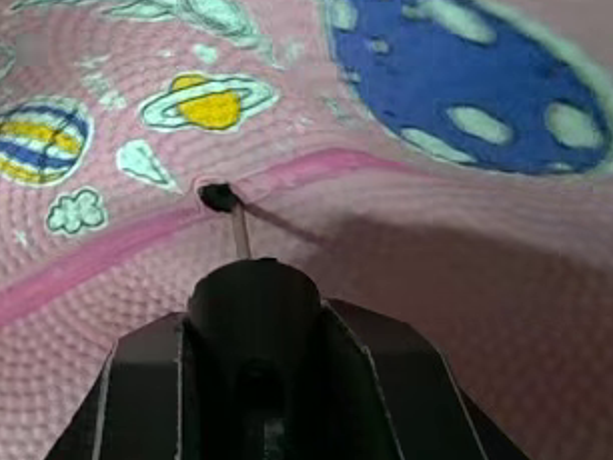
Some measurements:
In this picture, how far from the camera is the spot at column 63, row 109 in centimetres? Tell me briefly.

Close to 11 cm.

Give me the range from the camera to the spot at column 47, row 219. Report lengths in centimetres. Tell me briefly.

12 cm, roughly.

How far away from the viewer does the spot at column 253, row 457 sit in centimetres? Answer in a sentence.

The depth is 8 cm.

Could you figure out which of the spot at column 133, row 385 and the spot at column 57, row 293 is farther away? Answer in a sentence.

It would be the spot at column 57, row 293.

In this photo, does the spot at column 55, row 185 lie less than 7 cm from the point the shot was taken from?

no

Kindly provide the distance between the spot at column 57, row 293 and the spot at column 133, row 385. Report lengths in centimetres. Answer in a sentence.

It comes to 5 cm.

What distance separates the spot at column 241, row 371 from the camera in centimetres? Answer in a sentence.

The camera is 8 cm from the spot at column 241, row 371.

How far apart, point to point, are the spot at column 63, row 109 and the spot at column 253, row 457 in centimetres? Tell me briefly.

Somewhere around 6 cm.

